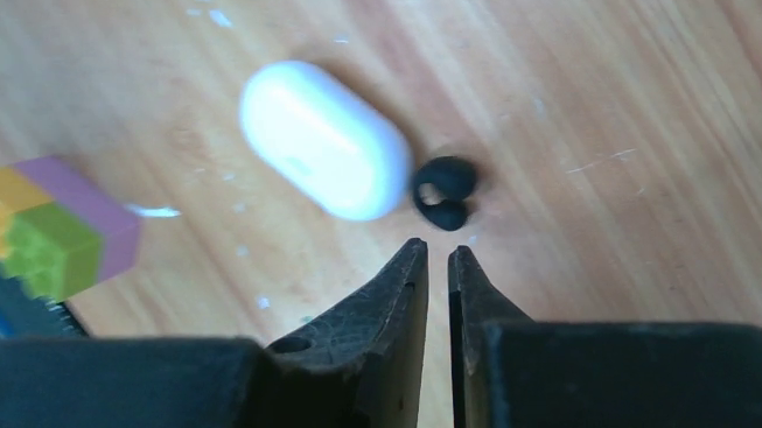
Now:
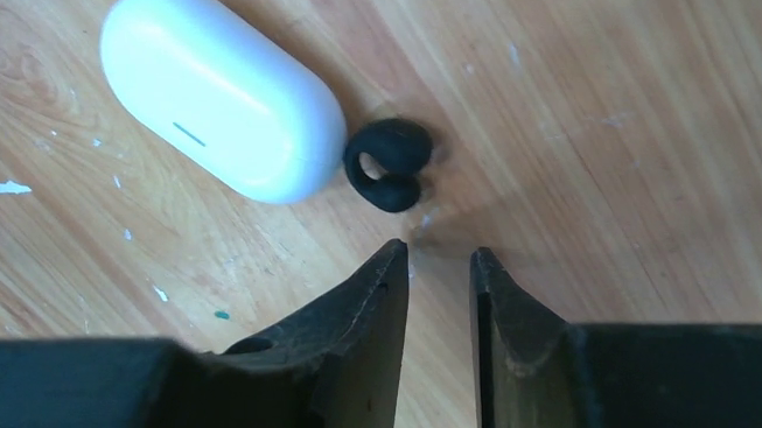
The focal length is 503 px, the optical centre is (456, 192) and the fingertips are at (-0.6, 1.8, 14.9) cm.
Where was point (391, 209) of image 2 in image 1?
[444, 229]
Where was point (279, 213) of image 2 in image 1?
[358, 233]
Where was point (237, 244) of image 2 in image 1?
[325, 259]
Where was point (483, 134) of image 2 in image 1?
[518, 169]
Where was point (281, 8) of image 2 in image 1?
[369, 75]
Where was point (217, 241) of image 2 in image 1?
[309, 257]
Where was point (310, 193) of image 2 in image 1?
[385, 214]
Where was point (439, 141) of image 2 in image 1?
[484, 175]
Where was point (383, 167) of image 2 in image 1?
[440, 193]
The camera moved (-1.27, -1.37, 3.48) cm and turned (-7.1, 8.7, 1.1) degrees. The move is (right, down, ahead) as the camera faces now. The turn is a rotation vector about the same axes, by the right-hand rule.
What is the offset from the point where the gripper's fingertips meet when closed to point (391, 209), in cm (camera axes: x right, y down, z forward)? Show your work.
In image 1: (444, 229)
Lens distortion: small
Without the rotation = (444, 229) rotated by (7.1, -8.7, -1.1) degrees = (367, 168)
Parallax in y = 168 − 209 = -41 px
Pixels from centre = 168 − 192 = -24 px
Depth = (focal length × move down − pixels from centre × move ahead) / parallax = (503 × (-1.37) − (-24) × 3.48) / (-41) = (-689.11 − (-83.52)) / (-41) = -605.59 / (-41) = 14.8 cm
Right of the camera = (x − centre x) × depth / focal length = (391 − 456) × 14.8 / 503 = -1.9 cm
Down from the camera = (y − centre y) × depth / focal length = (209 − 192) × 14.8 / 503 = 0.5 cm
From the fingertips = (right, down, depth) − fingertips = (-1.9, 0.5, 14.8) − (-0.6, 1.8, 14.9) = (-1.3, -1.3, -0.1) cm
If I closed now, would that point be between the fingertips? maybe
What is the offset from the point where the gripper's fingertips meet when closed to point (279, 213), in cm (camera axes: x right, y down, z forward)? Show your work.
In image 1: (358, 233)
Lens distortion: small
Without the rotation = (358, 233) rotated by (7.1, -8.7, -1.1) degrees = (276, 174)
Parallax in y = 174 − 213 = -39 px
Pixels from centre = 174 − 192 = -18 px
Depth = (focal length × move down − pixels from centre × move ahead) / parallax = (503 × (-1.37) − (-18) × 3.48) / (-39) = (-689.11 − (-62.64)) / (-39) = -626.47 / (-39) = 16.1 cm
Right of the camera = (x − centre x) × depth / focal length = (279 − 456) × 16.1 / 503 = -5.7 cm
Down from the camera = (y − centre y) × depth / focal length = (213 − 192) × 16.1 / 503 = 0.7 cm
From the fingertips = (right, down, depth) − fingertips = (-5.7, 0.7, 16.1) − (-0.6, 1.8, 14.9) = (-5.1, -1.1, 1.2) cm
If I closed now, would that point be between the fingertips? no
